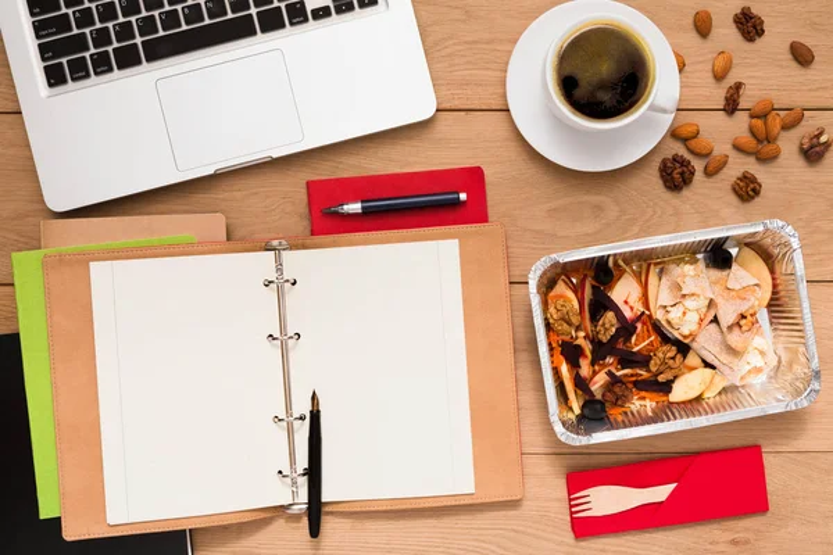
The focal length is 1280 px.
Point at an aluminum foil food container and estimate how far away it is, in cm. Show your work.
Position in the image: (732, 400)
Edge pixels: (543, 364), (810, 314)
Size in the image = sqrt((810 - 543)^2 + (364 - 314)^2) = 272 px
True size: about 21.4 cm
Depth = focal length * true size / size in the image = 1280 * 21.4 / 272 = 100.7 cm
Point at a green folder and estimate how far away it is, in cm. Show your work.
Position in the image: (42, 361)
Edge pixels: (42, 516), (64, 247)
Size in the image = sqrt((64 - 42)^2 + (516 - 247)^2) = 270 px
True size: about 21.6 cm
Depth = focal length * true size / size in the image = 1280 * 21.6 / 270 = 102.4 cm
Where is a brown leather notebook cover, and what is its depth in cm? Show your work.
Position in the image: (481, 378)
Edge pixels: (56, 394), (510, 357)
Size in the image = sqrt((510 - 56)^2 + (394 - 357)^2) = 456 px
True size: about 36.9 cm
Depth = focal length * true size / size in the image = 1280 * 36.9 / 456 = 103.6 cm
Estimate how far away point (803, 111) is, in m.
1.055
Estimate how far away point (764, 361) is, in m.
1.013
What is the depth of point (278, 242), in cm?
102.0
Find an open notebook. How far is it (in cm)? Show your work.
Position in the image: (243, 376)
Edge pixels: (99, 393), (465, 360)
Size in the image = sqrt((465 - 99)^2 + (393 - 360)^2) = 367 px
True size: about 29.6 cm
Depth = focal length * true size / size in the image = 1280 * 29.6 / 367 = 103.2 cm
